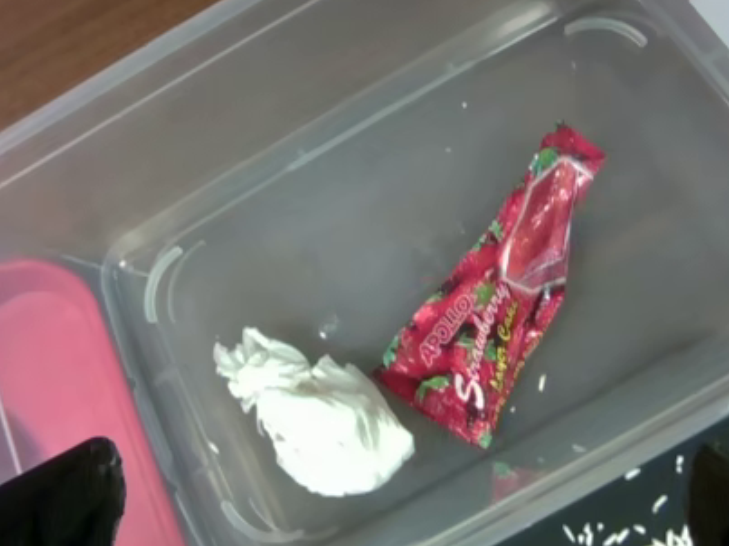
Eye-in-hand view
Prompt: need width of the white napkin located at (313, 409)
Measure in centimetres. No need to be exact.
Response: 4 cm

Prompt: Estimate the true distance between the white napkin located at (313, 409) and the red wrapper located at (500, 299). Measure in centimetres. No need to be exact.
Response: 9 cm

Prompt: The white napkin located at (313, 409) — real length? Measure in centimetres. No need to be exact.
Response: 8 cm

